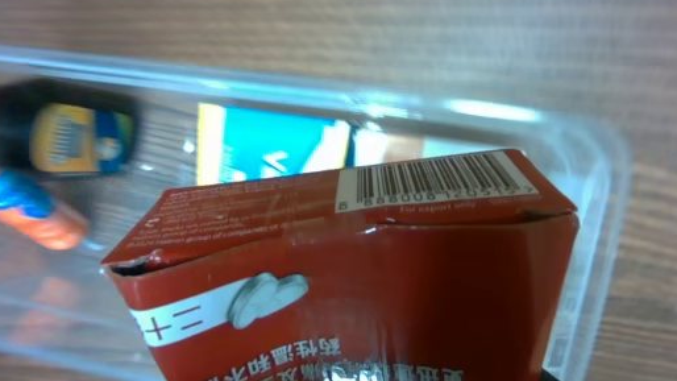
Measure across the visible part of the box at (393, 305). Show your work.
Actual span: about 6.3 cm
Endpoints: (133, 316), (558, 299)
Apparent span = sqrt((558 - 133)^2 + (316 - 299)^2) = 425 px
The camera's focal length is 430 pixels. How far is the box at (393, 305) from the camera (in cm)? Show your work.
Distance = focal length * actual span / apparent span = 430 * 6.3 / 425 = 6.4 cm
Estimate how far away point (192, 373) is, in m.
0.067
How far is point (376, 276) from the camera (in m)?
0.065
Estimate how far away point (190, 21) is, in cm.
25.3
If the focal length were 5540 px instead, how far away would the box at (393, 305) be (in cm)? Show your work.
Distance = focal length * actual span / apparent span = 5540 * 6.3 / 425 = 82.1 cm
